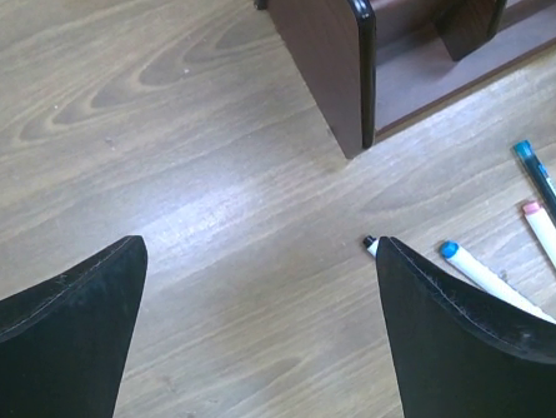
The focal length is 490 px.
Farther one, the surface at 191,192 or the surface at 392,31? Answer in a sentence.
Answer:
Of the surface at 191,192 and the surface at 392,31, the one with the larger depth is the surface at 191,192.
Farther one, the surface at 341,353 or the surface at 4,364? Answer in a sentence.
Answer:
Of the surface at 341,353 and the surface at 4,364, the one with the larger depth is the surface at 341,353.
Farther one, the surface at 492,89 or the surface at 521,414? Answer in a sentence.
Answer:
Of the surface at 492,89 and the surface at 521,414, the one with the larger depth is the surface at 492,89.
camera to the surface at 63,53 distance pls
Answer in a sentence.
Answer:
The camera sees the surface at 63,53 at a depth of 32.7 centimetres.
